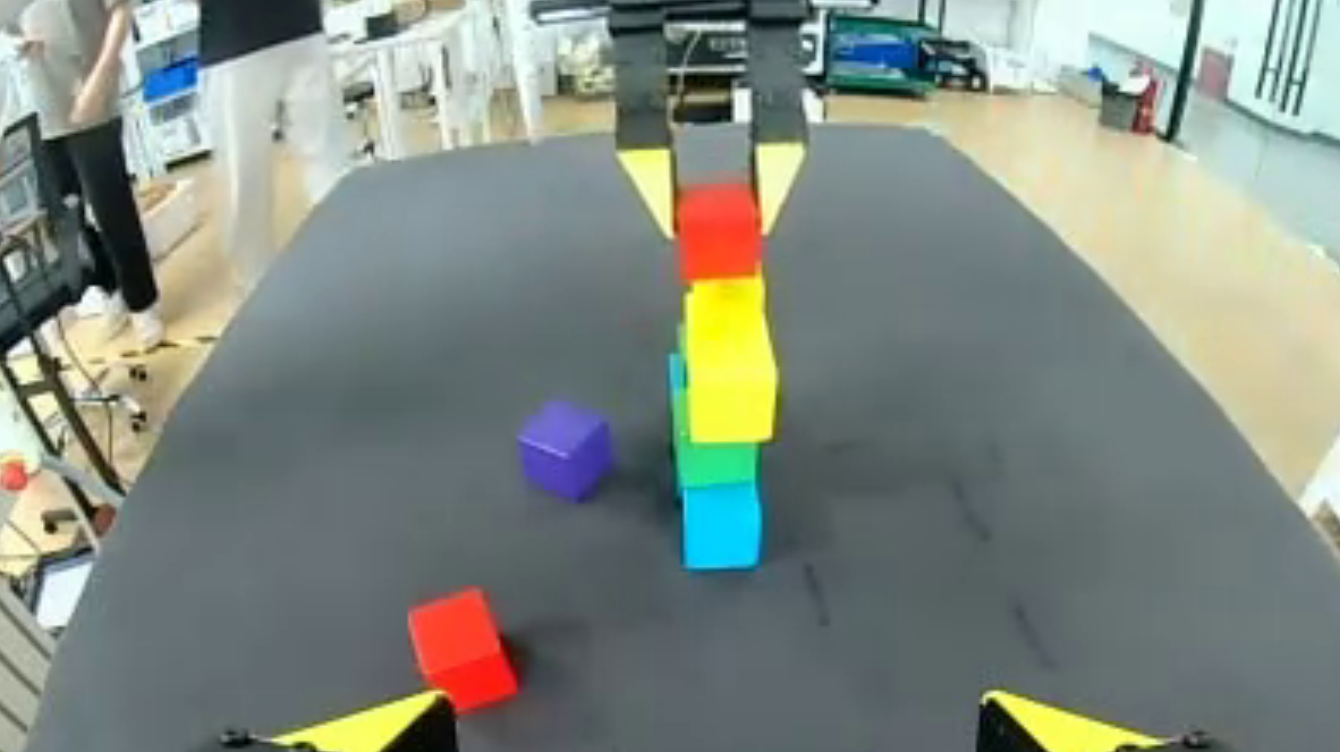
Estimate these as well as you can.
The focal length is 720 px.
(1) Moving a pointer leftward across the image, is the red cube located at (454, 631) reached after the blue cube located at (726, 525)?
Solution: Yes.
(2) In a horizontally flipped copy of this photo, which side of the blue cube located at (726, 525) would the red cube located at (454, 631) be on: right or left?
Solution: Right.
